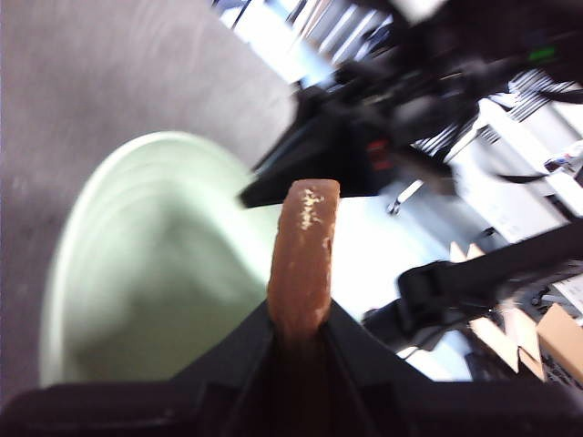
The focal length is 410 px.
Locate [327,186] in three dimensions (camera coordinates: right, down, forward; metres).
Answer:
(0.008, -0.009, 0.113)

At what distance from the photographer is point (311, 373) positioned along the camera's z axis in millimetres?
102

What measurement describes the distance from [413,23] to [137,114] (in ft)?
1.38

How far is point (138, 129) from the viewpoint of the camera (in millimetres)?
546

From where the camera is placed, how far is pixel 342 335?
98 millimetres

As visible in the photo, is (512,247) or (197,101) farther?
(197,101)

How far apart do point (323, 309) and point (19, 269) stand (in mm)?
352

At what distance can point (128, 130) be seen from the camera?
536mm

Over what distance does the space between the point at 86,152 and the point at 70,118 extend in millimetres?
52

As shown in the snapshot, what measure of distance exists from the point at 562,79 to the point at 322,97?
15.5 cm

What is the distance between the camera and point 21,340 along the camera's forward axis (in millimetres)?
322

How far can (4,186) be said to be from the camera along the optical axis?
0.39 m

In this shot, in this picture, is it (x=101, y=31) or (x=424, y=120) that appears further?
(x=101, y=31)

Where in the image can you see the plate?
(145, 274)

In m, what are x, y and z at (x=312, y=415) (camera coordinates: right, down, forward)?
(0.004, 0.049, 0.102)

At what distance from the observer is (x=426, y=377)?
7.8 cm

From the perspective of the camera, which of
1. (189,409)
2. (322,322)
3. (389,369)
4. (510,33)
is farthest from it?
(510,33)

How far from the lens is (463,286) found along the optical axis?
45.7 centimetres
